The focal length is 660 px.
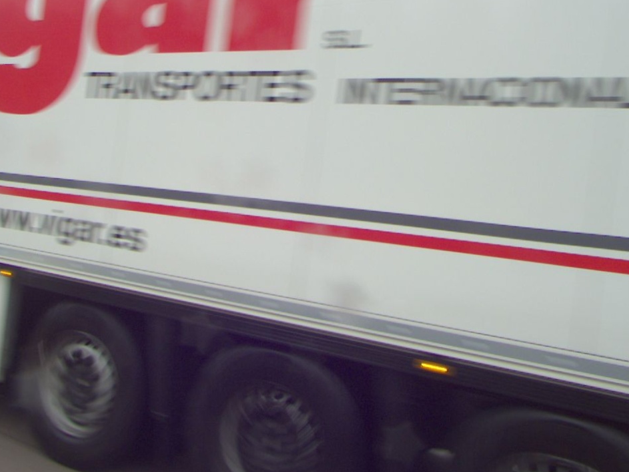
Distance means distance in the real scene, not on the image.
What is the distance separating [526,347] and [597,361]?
0.25m

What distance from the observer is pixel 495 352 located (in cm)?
253

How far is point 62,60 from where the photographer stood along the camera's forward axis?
3.83 metres

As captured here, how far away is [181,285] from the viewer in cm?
331

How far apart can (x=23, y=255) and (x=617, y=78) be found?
3218mm

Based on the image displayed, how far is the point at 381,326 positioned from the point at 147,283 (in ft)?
4.27

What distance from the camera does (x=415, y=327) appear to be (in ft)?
9.08

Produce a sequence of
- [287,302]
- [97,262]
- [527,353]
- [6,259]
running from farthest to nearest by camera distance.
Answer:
[6,259] > [97,262] > [287,302] > [527,353]

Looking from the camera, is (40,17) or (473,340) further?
(40,17)

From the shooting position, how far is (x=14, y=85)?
3994mm

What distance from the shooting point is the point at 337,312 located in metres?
2.92

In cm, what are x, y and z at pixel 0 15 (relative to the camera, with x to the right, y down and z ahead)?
(-203, -137, 410)

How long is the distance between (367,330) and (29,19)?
282 cm

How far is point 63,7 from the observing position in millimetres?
3836

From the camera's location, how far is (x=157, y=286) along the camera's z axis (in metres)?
3.36

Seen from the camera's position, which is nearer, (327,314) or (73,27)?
(327,314)

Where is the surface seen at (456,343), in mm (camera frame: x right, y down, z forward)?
(558, 410, 2652)

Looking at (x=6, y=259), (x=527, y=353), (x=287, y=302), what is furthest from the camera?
(x=6, y=259)

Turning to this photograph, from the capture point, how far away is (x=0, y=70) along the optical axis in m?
4.03

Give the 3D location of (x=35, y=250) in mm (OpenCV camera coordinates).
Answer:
(-1658, 87, 3798)

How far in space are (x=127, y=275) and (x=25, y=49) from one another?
1610 mm

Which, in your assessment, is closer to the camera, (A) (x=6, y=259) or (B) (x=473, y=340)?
(B) (x=473, y=340)

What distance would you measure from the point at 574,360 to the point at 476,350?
350mm
